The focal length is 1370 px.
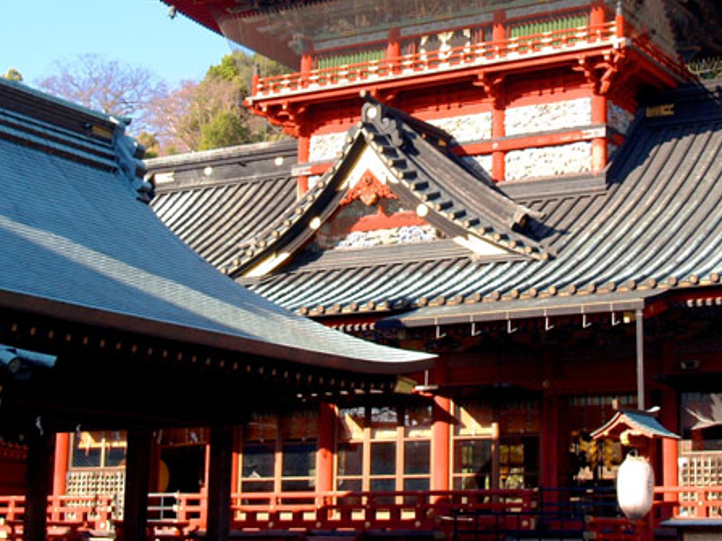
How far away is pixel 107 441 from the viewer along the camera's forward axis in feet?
89.9

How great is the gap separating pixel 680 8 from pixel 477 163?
5946 mm

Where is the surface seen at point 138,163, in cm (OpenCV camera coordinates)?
(-350, -168, 2187)

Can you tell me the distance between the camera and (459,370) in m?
23.9

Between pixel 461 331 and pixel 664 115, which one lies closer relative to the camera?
pixel 461 331

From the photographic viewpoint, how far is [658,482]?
22.3m

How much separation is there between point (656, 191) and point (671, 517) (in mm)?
7155

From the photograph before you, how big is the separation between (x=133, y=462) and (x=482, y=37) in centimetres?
1412

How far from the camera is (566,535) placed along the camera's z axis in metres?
20.7

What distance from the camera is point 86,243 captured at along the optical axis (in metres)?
18.2

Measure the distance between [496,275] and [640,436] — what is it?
6303mm

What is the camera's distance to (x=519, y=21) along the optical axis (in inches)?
1111

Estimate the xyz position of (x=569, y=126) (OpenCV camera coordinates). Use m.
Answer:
(4.13, -2.85, 27.01)

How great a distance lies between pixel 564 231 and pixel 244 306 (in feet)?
25.5

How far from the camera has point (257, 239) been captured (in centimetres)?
2787

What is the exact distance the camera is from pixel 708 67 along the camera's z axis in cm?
5509

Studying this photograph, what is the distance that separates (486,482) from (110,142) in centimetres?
856

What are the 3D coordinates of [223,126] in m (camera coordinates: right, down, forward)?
(-5.90, -6.20, 59.60)

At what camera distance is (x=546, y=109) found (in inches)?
1082

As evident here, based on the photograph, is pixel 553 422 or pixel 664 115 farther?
pixel 664 115
